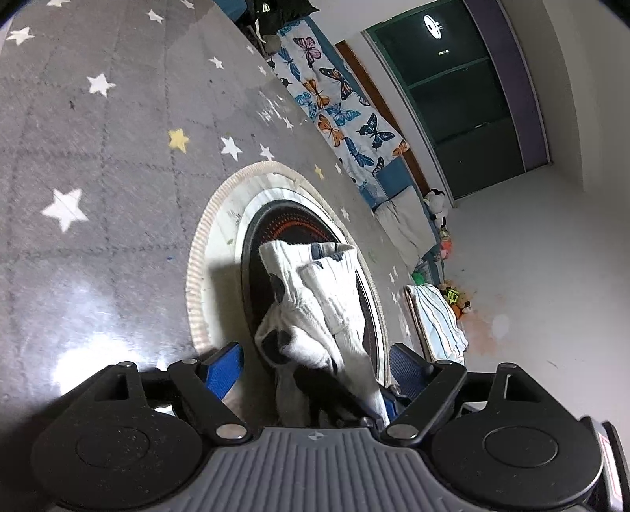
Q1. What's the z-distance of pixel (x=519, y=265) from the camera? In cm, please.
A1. 211 centimetres

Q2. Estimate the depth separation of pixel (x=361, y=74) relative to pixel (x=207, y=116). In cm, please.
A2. 160 centimetres

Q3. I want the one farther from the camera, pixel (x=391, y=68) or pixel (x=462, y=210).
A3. pixel (x=462, y=210)

